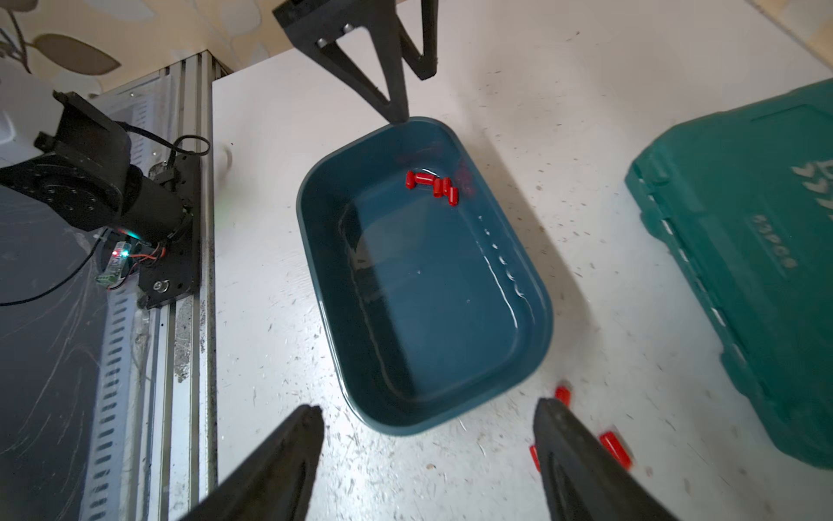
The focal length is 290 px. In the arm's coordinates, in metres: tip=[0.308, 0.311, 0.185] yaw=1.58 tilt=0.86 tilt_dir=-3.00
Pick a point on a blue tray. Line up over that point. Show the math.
Blue tray: pixel (435, 305)
Where the gripper would land: (451, 398)
Gap right in the image: about -0.014 m
Gap up in the image: about 0.077 m
Image right, in the arm's axes = (cos(yaw), sin(yaw)) = (cos(1.58), sin(1.58)) = (-0.009, 1.000)
Image up, in the arm's axes = (-sin(yaw), cos(yaw)) = (-1.000, -0.009)
Move = gap right * image right + gap up * image up = -0.014 * (-0.009, 1.000) + 0.077 * (-1.000, -0.009) = (-0.077, -0.015) m
Goal = tip + move = (0.308, 0.311) + (-0.077, -0.015) = (0.231, 0.296) m
Length of the move = sqrt((-0.077)^2 + (-0.015)^2) = 0.078 m
Lined up already (within 0.02 m)? 0.078 >= 0.02, so no
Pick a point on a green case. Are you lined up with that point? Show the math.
Green case: pixel (730, 185)
Where the gripper would land: (451, 398)
Gap right in the image: about 0.220 m
Gap up in the image: about 0.145 m
Image right, in the arm's axes = (cos(yaw), sin(yaw)) = (cos(1.58), sin(1.58)) = (-0.009, 1.000)
Image up, in the arm's axes = (-sin(yaw), cos(yaw)) = (-1.000, -0.009)
Move = gap right * image right + gap up * image up = 0.220 * (-0.009, 1.000) + 0.145 * (-1.000, -0.009) = (-0.147, 0.219) m
Goal = tip + move = (0.308, 0.311) + (-0.147, 0.219) = (0.161, 0.530) m
Length of the move = sqrt((-0.147)^2 + 0.219^2) = 0.264 m
Lined up (within 0.02 m)? 0.264 >= 0.02, so no
